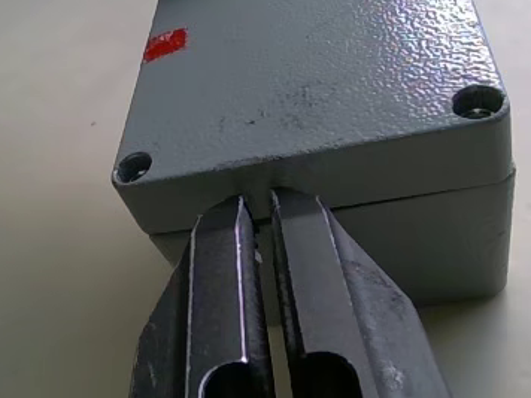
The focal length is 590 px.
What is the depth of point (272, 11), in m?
0.13
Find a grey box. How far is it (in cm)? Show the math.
Position in the image: (321, 66)
Endpoints: (122, 194), (502, 86)
Size in pixels = √((502 − 122)² + (194 − 86)²) = 395 px
Actual size ≈ 6.8 cm
Distance = focal length × actual size / size in pixels = 590 × 6.8 / 395 = 10.2 cm
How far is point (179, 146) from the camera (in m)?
0.11
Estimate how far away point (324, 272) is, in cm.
7.9
